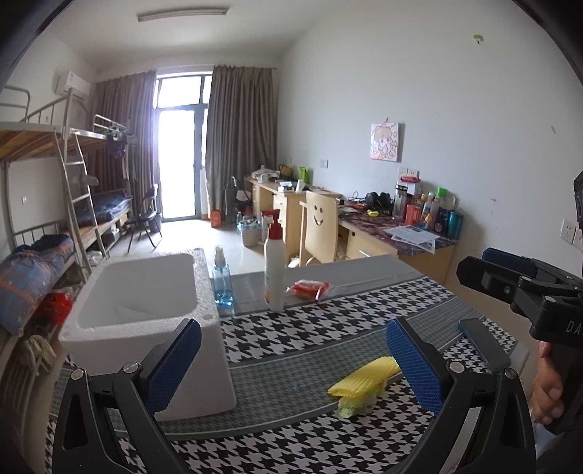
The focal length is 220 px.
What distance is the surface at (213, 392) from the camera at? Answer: About 20.7 centimetres from the camera.
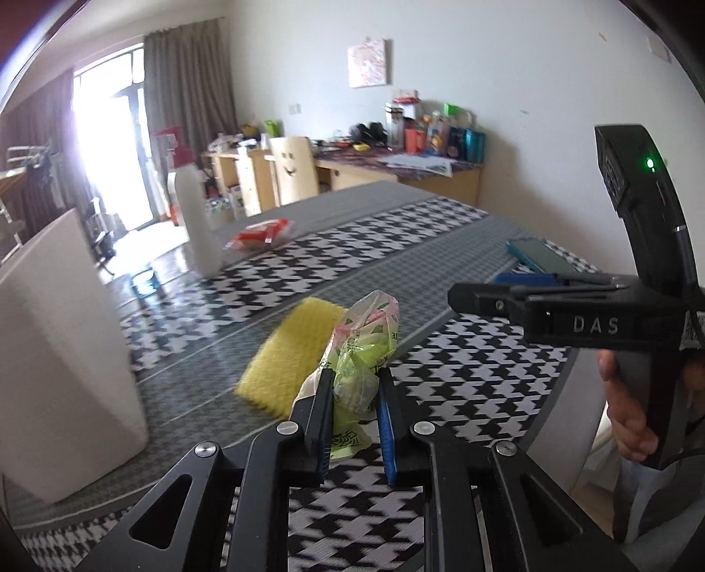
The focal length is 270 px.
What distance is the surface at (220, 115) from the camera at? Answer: About 255.7 centimetres from the camera.
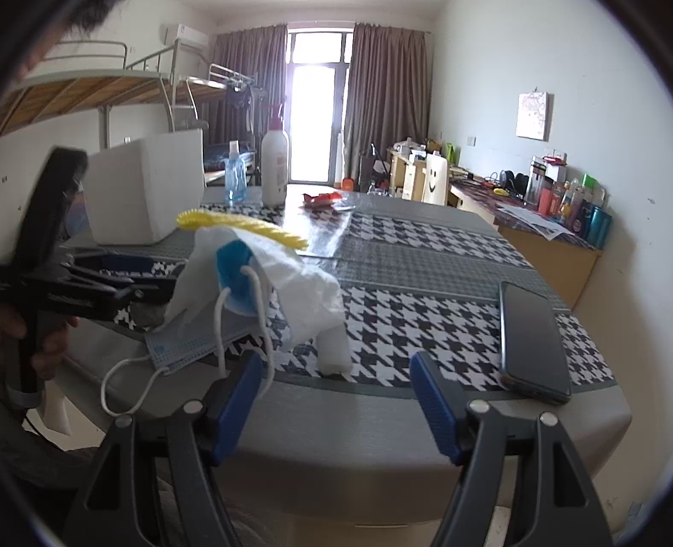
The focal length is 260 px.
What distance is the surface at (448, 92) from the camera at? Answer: About 232.4 centimetres from the camera.
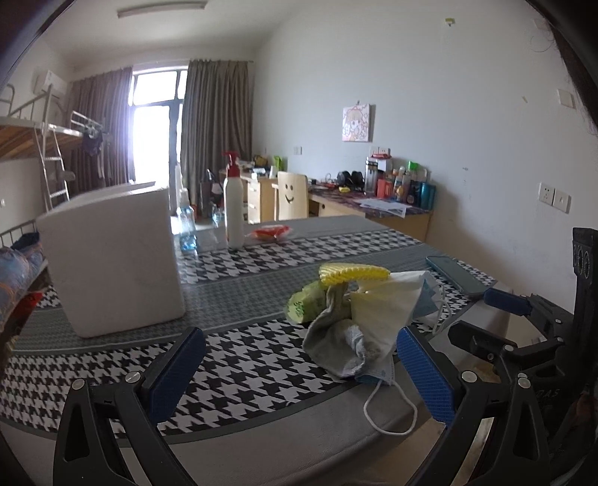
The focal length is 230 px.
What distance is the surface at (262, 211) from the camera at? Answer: About 193.2 centimetres from the camera.
